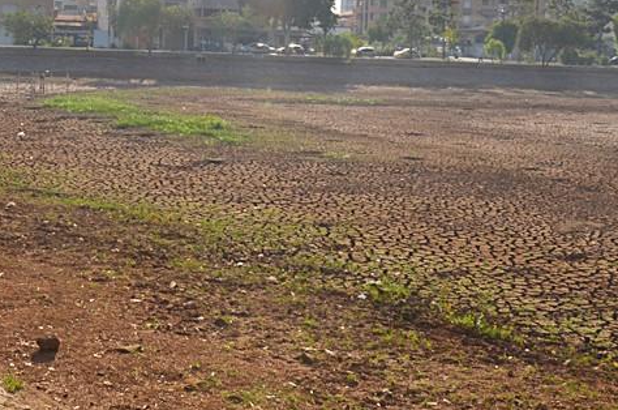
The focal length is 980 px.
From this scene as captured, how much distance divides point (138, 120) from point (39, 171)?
10.9 metres

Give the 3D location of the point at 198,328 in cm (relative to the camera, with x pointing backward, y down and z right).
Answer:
(-1206, 152, -136)

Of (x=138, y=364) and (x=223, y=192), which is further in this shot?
(x=223, y=192)

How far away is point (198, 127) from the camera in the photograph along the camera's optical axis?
31845 mm

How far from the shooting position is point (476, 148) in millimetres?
31450

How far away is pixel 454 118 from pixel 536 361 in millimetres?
32174

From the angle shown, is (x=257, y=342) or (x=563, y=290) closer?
(x=257, y=342)

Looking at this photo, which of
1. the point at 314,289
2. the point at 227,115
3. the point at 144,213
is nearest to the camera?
the point at 314,289

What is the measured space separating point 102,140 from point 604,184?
13.8m

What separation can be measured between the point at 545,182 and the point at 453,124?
15.5 metres

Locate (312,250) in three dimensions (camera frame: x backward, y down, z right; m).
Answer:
(-16.00, 0.73, 0.04)

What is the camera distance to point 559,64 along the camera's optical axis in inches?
3034

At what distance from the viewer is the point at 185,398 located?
9977mm

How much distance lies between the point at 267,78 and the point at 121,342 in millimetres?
51213

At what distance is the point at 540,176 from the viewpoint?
2539cm

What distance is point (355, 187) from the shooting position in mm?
22076

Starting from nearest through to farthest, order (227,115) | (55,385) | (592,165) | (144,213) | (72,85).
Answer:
1. (55,385)
2. (144,213)
3. (592,165)
4. (227,115)
5. (72,85)

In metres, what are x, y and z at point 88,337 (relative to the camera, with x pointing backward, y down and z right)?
(-11.45, 1.56, -2.61)

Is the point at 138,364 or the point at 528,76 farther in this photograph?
the point at 528,76

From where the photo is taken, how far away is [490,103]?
173 feet

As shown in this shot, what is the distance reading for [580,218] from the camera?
1993cm

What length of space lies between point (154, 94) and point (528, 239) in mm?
32366

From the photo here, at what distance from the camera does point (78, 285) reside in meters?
13.5
